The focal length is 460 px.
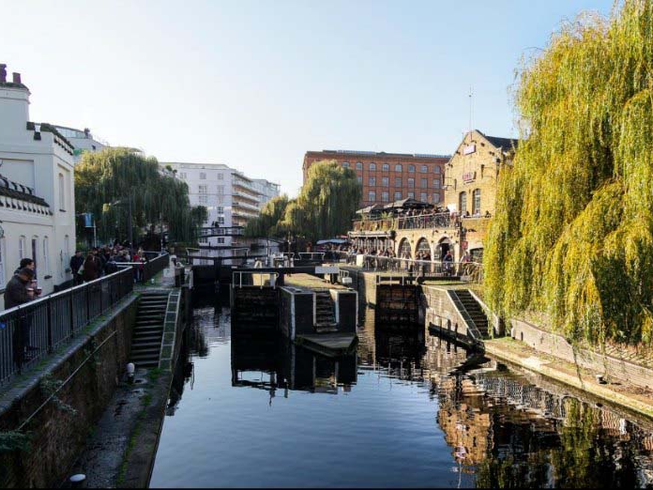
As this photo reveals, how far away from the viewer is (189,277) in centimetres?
2625

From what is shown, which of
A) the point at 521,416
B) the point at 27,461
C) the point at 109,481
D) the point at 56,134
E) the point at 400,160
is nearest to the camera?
the point at 27,461

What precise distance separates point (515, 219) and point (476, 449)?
21.8 feet

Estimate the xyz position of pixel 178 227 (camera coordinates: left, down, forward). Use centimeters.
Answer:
(1195, -141, 3695)

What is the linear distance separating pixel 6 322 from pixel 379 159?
67.0 m

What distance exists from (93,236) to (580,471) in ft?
104

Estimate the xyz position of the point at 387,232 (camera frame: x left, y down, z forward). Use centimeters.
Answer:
(-507, -107, 3867)

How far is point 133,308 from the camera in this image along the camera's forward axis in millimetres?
15200

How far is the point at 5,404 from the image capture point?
558cm

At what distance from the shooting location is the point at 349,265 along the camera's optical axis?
35.3 metres

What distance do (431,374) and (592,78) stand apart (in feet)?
31.5

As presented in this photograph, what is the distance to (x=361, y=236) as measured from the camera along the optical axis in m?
43.9

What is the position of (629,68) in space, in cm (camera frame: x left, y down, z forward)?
(-649, -380, 1000)

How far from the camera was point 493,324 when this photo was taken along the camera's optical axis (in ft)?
59.8

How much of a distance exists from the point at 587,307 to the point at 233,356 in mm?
12554

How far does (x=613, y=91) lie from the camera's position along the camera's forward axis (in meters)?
10.1

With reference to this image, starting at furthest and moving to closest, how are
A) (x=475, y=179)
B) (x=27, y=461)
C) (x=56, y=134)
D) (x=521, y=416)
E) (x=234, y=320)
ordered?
(x=475, y=179) > (x=234, y=320) > (x=56, y=134) > (x=521, y=416) > (x=27, y=461)

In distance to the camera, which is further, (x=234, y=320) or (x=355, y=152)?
(x=355, y=152)

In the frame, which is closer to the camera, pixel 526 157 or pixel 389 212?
pixel 526 157

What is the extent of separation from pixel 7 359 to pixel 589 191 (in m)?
11.8

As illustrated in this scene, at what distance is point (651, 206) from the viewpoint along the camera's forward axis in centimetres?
920

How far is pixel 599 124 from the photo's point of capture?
1026cm

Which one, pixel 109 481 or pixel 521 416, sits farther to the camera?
pixel 521 416
